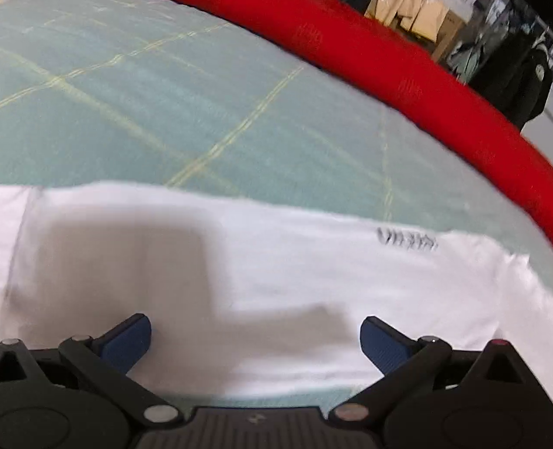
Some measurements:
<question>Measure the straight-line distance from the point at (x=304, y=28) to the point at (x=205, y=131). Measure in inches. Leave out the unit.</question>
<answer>14.0</answer>
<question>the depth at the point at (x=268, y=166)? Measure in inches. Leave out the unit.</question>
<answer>9.7</answer>
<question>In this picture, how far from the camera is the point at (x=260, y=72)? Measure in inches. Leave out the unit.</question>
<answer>14.8</answer>
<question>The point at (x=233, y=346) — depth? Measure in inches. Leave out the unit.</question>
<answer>5.6</answer>
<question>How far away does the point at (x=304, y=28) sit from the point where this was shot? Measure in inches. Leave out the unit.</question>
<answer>18.5</answer>
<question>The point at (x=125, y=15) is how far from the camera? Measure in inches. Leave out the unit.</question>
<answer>14.0</answer>
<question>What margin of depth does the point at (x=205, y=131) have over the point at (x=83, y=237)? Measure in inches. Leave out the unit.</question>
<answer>4.0</answer>
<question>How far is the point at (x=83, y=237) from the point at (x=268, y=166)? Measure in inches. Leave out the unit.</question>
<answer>5.8</answer>
